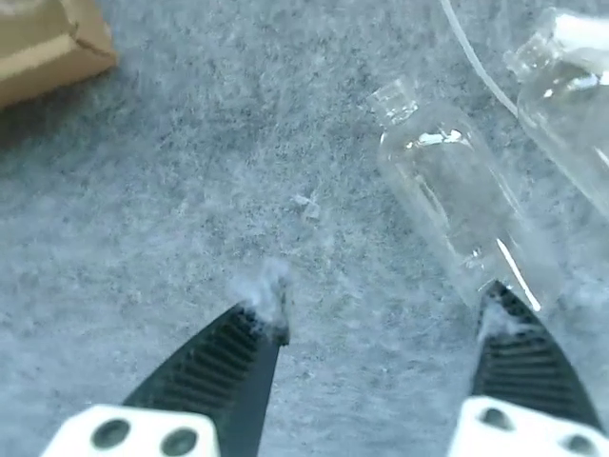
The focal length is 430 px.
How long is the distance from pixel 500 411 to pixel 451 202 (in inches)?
5.37

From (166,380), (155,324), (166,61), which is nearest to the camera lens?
(166,380)

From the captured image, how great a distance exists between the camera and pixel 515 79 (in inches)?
7.54

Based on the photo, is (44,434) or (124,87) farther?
(44,434)

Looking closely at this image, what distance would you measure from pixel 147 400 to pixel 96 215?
0.134 metres

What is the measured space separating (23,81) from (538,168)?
216mm

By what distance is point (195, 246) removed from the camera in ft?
0.653

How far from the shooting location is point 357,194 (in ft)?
0.652

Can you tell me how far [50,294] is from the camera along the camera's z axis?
199 millimetres

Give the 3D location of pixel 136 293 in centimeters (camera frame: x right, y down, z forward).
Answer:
(-7.8, 3.1, 20.1)

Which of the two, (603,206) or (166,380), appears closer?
(166,380)

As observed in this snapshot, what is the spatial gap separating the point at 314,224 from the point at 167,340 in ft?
0.295

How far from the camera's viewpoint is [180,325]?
205 mm

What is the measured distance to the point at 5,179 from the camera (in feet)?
0.619

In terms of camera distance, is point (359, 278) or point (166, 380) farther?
point (359, 278)

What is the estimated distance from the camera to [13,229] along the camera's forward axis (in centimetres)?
19.3

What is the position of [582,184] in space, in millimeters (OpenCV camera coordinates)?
(131, -21, 203)

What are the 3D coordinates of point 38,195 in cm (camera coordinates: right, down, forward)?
(-11.8, -1.4, 19.1)

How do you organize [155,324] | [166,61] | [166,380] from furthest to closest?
[155,324]
[166,61]
[166,380]

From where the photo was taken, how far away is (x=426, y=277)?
209mm

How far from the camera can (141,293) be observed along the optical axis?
0.662 ft

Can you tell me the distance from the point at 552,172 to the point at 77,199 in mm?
217

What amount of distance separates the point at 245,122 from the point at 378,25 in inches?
2.78
